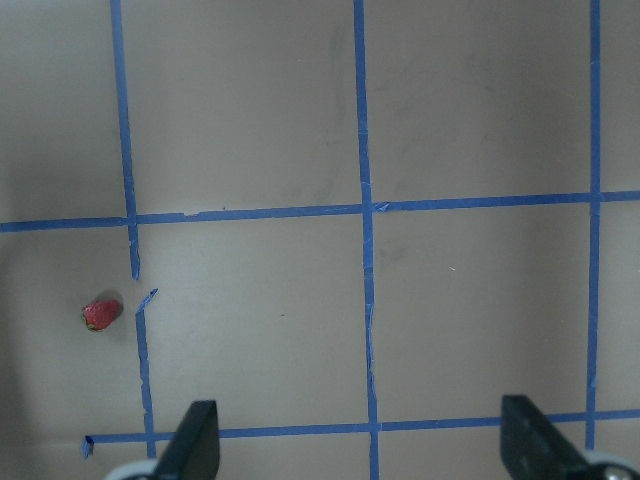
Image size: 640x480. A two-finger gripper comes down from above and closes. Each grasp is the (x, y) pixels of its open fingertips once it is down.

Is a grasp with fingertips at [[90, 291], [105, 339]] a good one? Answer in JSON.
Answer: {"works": true}

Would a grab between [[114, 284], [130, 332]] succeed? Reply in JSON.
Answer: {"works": false, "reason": "slips"}

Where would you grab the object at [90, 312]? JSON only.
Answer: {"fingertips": [[92, 291], [117, 333]]}

